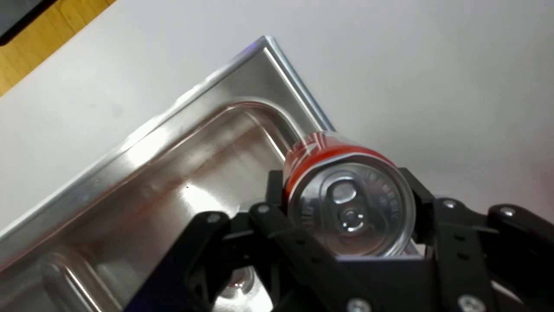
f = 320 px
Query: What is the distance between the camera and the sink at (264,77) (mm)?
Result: The z-distance from the camera to the sink at (264,77) is 302 mm.
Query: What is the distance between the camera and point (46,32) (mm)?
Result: The z-distance from the camera to point (46,32) is 1168 mm.
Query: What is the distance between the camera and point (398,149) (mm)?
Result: The z-distance from the camera to point (398,149) is 303 mm.
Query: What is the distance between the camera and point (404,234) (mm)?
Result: The z-distance from the camera to point (404,234) is 139 mm.
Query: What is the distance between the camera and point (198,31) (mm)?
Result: The z-distance from the camera to point (198,31) is 304 mm.
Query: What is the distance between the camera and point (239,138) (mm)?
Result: The z-distance from the camera to point (239,138) is 320 mm.
